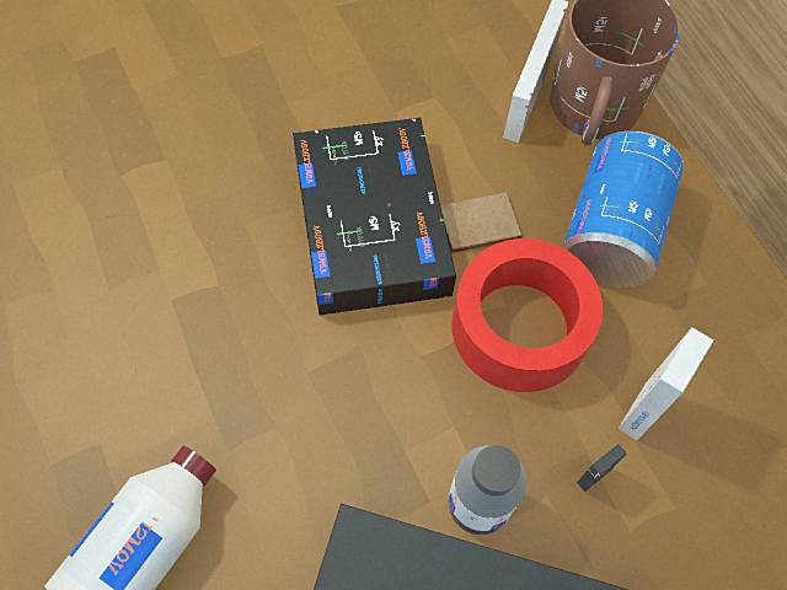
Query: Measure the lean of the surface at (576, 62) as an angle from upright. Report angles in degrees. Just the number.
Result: 0
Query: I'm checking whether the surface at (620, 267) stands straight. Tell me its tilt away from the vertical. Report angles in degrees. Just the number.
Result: 0
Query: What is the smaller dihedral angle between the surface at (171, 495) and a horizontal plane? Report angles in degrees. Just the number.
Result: 37
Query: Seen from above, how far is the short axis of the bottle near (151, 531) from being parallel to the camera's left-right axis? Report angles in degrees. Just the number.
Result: 30
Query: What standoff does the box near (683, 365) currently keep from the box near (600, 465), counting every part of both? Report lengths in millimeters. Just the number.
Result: 31
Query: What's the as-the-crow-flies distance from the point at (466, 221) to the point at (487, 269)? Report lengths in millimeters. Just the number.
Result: 78
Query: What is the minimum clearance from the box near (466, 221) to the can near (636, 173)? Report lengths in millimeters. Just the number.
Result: 40
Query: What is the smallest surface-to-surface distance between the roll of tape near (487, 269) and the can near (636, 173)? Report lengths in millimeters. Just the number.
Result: 5
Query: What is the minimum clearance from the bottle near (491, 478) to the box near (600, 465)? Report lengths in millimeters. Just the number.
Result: 51
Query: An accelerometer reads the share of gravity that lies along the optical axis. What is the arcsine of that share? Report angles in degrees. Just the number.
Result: 64
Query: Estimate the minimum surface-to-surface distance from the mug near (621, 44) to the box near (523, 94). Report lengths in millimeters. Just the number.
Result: 7
